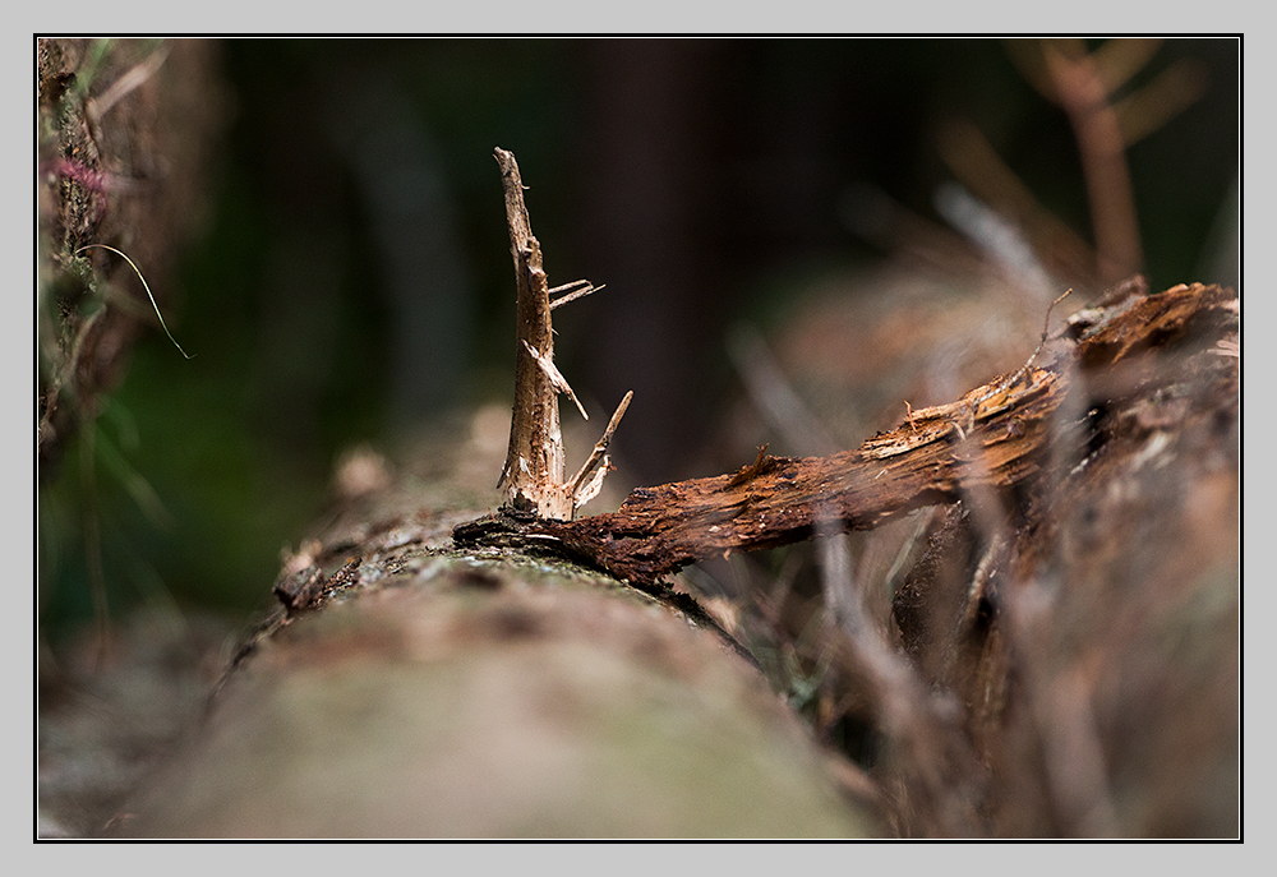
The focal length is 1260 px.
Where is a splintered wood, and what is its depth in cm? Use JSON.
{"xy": [895, 456], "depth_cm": 39.1}
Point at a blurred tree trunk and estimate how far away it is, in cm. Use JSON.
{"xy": [488, 696], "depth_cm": 32.2}
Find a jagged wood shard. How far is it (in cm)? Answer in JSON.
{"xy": [542, 378], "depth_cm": 40.1}
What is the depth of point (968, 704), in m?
0.37
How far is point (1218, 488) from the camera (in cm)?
34.2
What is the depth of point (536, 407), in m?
0.41
